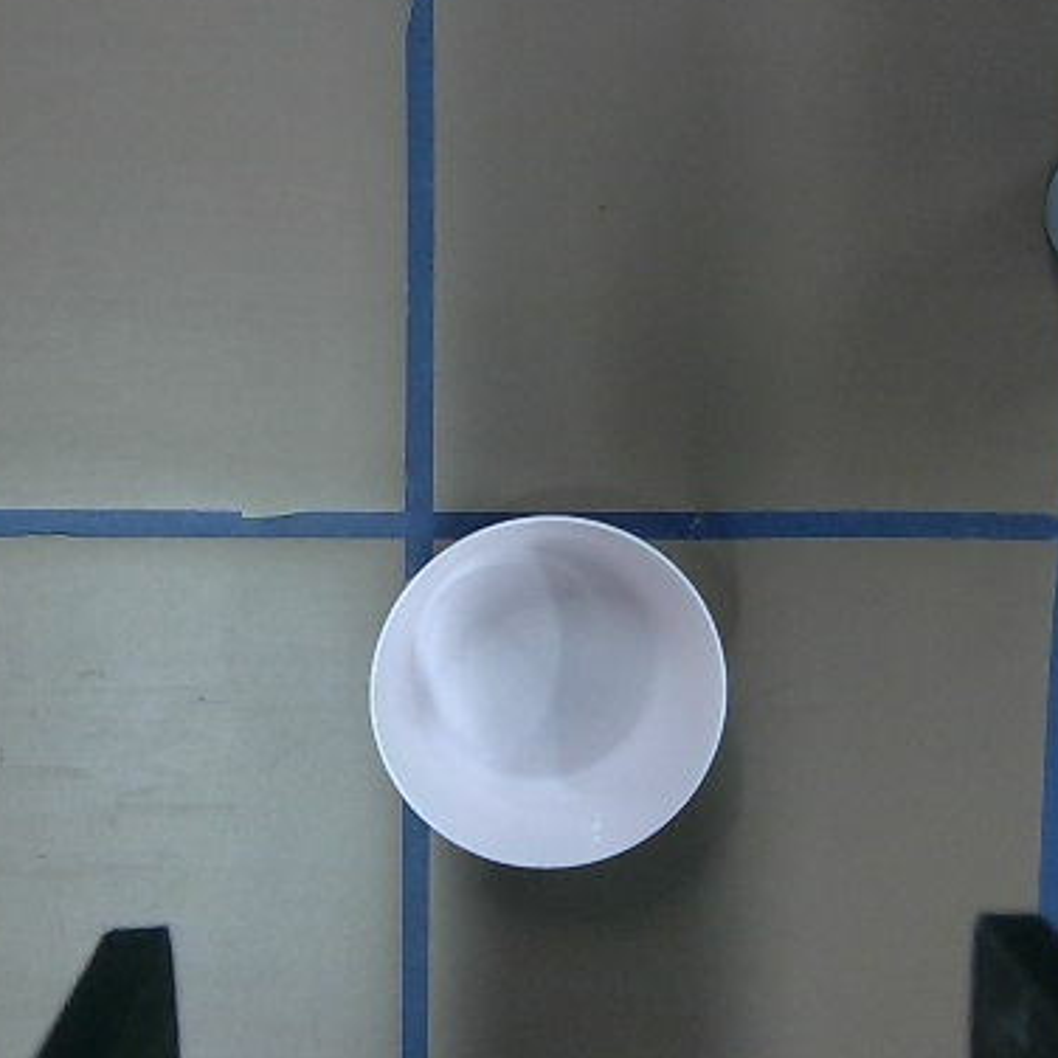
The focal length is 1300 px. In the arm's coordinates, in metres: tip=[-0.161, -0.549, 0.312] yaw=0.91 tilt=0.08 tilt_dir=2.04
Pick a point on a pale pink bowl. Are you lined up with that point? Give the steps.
Pale pink bowl: at (544, 690)
Going straight down, the gripper lands at: (477, 603)
Gap right in the picture ≈ 0.024 m
Gap up in the picture ≈ -0.033 m
Picture right, in the arm's axes = (cos(yaw), sin(yaw)) = (cos(0.91), sin(0.91)) = (0.614, 0.790)
Picture up, in the arm's axes = (-sin(yaw), cos(yaw)) = (-0.790, 0.614)
Move = gap right × picture right + gap up × picture up = 0.024 × (0.614, 0.790) + (-0.033) × (-0.790, 0.614) = (0.041, -0.001) m
Goal = tip + move = (-0.161, -0.549) + (0.041, -0.001) = (-0.120, -0.550) m
Distance to move = √(0.041² + (-0.001)²) = 0.041 m
Lined up (within 0.02 m)? 0.041 ≥ 0.02, so no
